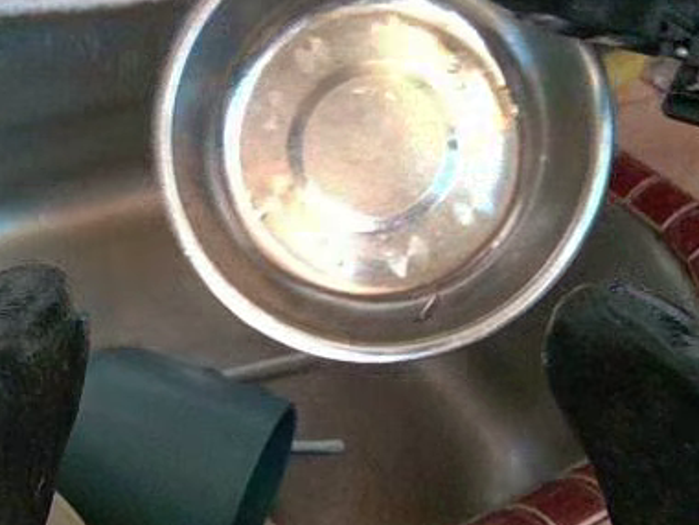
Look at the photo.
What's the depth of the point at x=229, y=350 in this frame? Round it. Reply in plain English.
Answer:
The point at x=229, y=350 appears at a camera distance of 0.39 meters.
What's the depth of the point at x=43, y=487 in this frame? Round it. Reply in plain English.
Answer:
The point at x=43, y=487 appears at a camera distance of 0.08 meters.
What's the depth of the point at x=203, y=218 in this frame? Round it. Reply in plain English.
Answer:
The point at x=203, y=218 appears at a camera distance of 0.26 meters.
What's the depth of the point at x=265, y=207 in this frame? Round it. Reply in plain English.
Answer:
The point at x=265, y=207 appears at a camera distance of 0.27 meters.
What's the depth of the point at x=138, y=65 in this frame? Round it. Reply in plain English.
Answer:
The point at x=138, y=65 appears at a camera distance of 0.39 meters.
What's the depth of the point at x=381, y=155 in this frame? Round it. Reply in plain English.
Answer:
The point at x=381, y=155 appears at a camera distance of 0.27 meters.
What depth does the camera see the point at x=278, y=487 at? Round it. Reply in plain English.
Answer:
Along the camera's viewing axis, the point at x=278, y=487 is 0.34 meters out.
